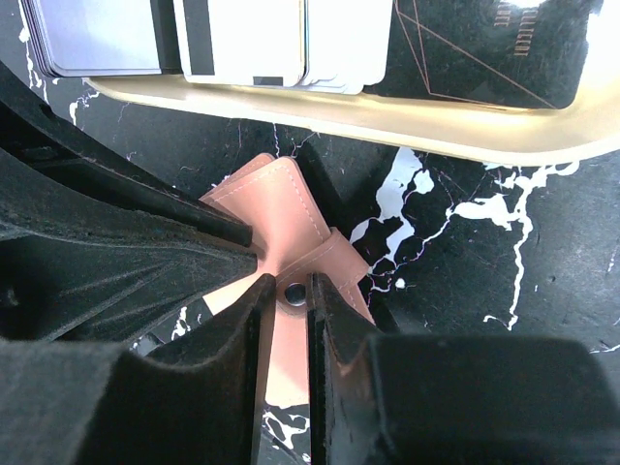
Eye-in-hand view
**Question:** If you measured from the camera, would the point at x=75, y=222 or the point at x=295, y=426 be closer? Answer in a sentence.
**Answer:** Between the point at x=75, y=222 and the point at x=295, y=426, the one more in the foreground is the point at x=75, y=222.

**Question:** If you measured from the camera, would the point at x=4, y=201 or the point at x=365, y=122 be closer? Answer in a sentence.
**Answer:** Between the point at x=4, y=201 and the point at x=365, y=122, the one more in the foreground is the point at x=4, y=201.

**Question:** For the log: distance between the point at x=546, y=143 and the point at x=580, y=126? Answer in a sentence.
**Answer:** The vector from the point at x=546, y=143 to the point at x=580, y=126 has a length of 1.3 cm.

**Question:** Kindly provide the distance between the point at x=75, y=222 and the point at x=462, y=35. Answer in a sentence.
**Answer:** The point at x=462, y=35 lies at a distance from the point at x=75, y=222 of about 11.1 cm.

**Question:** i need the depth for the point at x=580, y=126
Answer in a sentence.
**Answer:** From where the picture was taken, the point at x=580, y=126 is about 8.8 cm away.

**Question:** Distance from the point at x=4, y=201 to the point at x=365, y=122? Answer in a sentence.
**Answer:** A string stretched from the point at x=365, y=122 to the point at x=4, y=201 would measure 8.2 cm.

